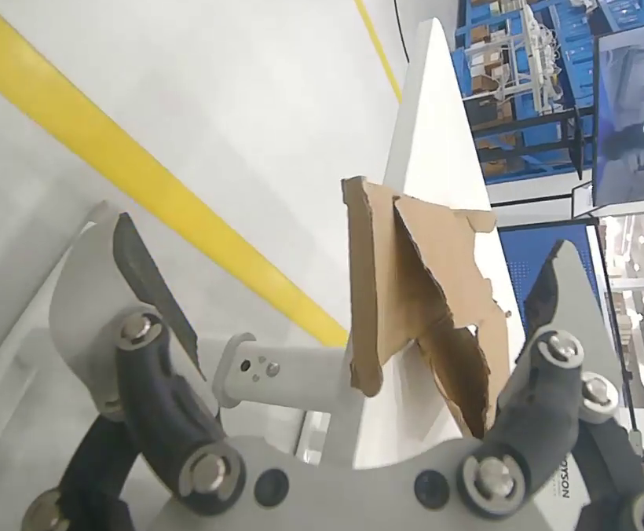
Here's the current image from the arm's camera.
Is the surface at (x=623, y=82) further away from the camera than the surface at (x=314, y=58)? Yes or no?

Yes.

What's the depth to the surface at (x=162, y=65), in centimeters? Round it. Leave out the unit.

78

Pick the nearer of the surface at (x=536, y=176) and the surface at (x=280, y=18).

surface at (x=280, y=18)

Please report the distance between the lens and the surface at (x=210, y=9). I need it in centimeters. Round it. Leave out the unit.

89

